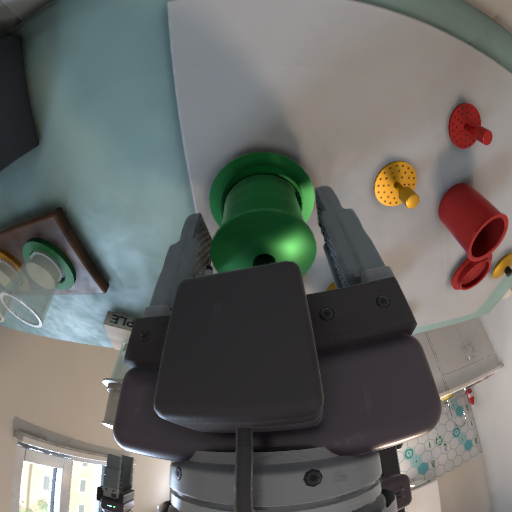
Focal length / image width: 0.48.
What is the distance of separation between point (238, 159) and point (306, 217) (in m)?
0.069

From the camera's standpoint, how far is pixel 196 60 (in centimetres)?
11.2

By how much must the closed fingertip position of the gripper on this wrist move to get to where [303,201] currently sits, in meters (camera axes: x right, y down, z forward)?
(0.030, -0.013, 0.009)

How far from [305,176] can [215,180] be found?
6.3 centimetres

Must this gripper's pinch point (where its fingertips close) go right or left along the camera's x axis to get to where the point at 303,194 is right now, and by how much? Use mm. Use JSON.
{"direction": "right", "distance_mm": 31}

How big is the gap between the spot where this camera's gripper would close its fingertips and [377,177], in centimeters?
9.9

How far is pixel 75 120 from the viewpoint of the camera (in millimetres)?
134

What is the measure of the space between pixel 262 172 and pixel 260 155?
1.2 centimetres

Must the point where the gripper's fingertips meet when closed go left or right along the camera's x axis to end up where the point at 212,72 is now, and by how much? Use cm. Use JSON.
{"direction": "left", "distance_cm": 3.0}

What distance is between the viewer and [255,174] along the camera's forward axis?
0.496ft

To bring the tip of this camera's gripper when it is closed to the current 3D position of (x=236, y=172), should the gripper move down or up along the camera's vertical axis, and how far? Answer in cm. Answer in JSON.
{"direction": "up", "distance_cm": 3.1}

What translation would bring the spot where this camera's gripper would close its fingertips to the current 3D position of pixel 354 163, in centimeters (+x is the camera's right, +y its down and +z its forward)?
(7.0, -4.4, 0.6)

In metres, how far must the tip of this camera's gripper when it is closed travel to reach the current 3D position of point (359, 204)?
0.090

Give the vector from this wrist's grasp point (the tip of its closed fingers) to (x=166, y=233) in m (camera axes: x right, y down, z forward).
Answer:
(-0.087, 0.004, 0.061)

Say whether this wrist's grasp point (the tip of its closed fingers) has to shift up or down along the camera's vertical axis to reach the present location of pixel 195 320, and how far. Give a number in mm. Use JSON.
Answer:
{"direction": "down", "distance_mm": 39}

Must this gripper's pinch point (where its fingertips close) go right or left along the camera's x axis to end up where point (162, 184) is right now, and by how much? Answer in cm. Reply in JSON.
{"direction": "left", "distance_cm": 7.9}

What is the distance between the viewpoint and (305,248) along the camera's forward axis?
0.126 metres

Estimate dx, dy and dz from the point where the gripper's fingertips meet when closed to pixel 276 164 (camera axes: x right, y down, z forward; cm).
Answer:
(1.1, -3.6, -0.1)

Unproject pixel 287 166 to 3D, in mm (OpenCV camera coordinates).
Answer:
(21, -60, 156)

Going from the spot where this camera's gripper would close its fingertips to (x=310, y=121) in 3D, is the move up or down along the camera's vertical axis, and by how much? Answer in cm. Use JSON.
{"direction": "up", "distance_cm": 6.4}
